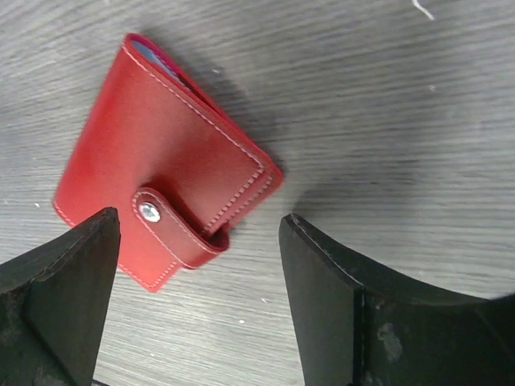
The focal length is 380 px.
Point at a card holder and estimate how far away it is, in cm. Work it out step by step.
Pixel: (167, 162)
Edges: (89, 115), (228, 234)
Apparent span = sqrt((228 - 89)^2 + (234 - 115)^2) = 183 px
Physical span ≈ 7.7 cm
Depth = focal length * physical span / apparent span = 380 * 7.7 / 183 = 16.0 cm
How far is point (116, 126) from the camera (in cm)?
15.4
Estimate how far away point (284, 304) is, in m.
0.177
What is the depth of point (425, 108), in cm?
11.3
